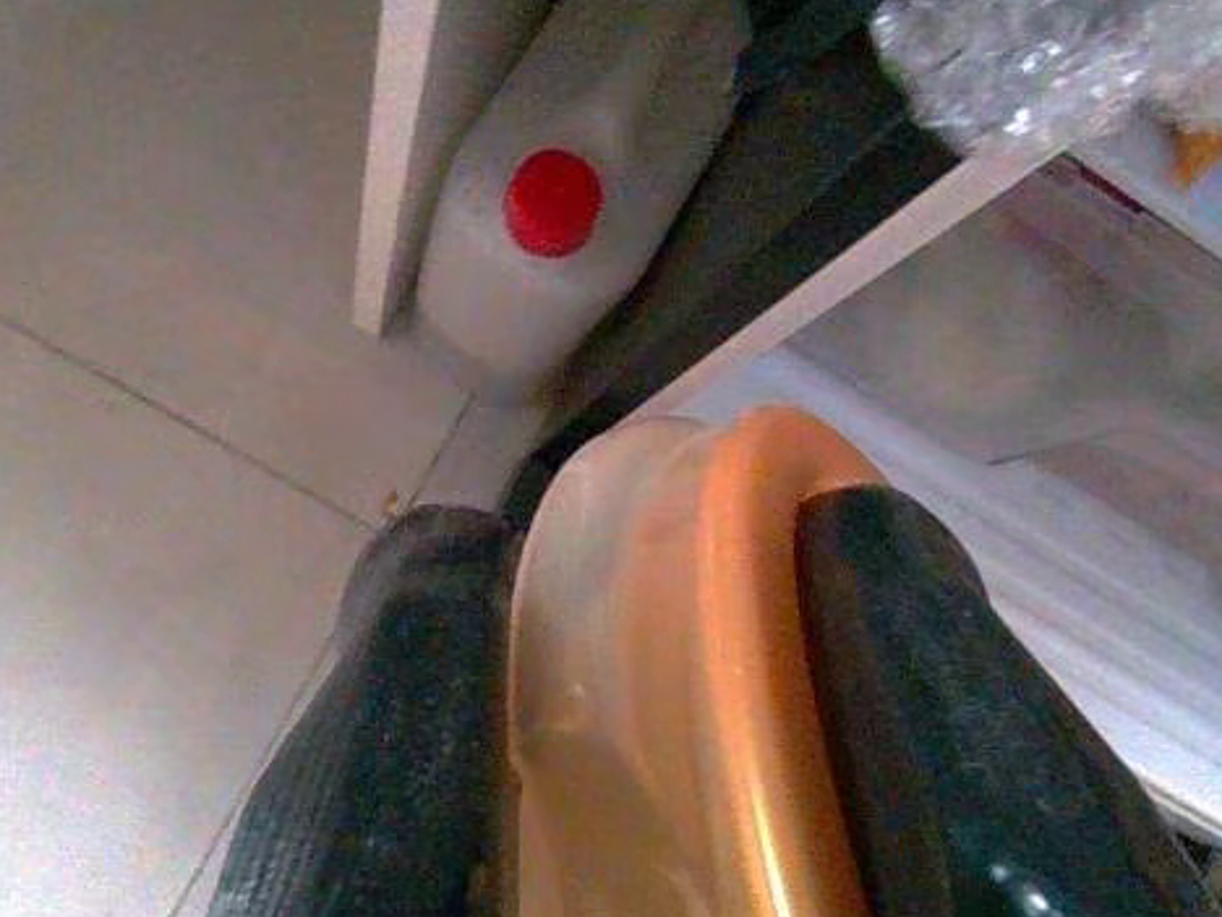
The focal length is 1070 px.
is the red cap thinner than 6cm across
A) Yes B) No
A) Yes

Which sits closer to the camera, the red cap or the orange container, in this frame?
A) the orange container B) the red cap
A) the orange container

